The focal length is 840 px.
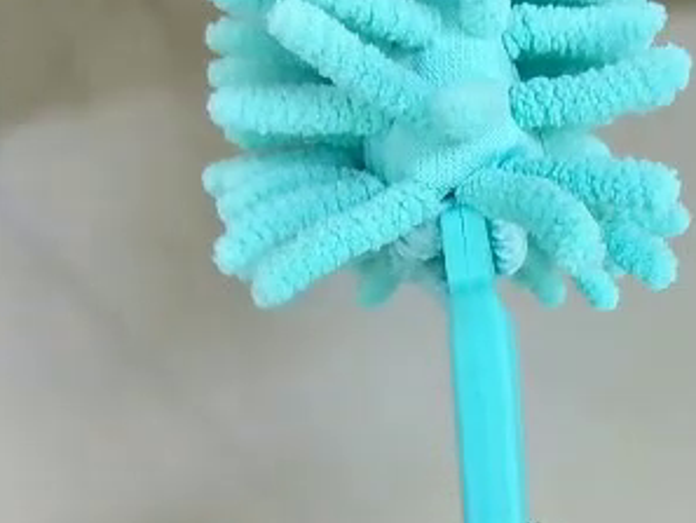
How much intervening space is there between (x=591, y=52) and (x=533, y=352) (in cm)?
23.5

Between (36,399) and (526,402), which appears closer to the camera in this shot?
(36,399)

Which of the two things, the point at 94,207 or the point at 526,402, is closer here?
the point at 94,207

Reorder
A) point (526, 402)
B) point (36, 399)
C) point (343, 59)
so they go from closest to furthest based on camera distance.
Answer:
point (343, 59) → point (36, 399) → point (526, 402)

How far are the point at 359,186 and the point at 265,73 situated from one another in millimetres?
25

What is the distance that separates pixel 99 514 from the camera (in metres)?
0.303

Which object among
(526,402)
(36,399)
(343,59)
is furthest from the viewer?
(526,402)

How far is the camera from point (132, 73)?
0.327 meters

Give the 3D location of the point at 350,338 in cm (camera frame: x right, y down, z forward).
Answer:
(0.1, 3.0, 33.5)

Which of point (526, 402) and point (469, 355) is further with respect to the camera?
point (526, 402)

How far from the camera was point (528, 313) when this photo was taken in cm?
35.3

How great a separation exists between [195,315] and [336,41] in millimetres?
214

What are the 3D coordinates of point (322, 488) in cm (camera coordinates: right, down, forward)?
(-1.1, 8.9, 32.5)

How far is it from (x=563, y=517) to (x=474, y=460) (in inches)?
9.84

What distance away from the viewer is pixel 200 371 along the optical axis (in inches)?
12.59

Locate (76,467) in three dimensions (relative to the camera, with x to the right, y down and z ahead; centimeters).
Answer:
(-10.5, 7.4, 30.4)

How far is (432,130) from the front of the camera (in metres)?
0.126

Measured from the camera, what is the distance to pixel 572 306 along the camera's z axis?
35.9cm

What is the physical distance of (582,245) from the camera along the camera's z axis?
0.126 m

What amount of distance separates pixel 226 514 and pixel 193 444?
0.030 meters

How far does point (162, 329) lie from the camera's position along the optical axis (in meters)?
0.318

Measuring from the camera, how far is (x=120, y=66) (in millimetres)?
327

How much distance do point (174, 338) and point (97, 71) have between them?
11.0cm
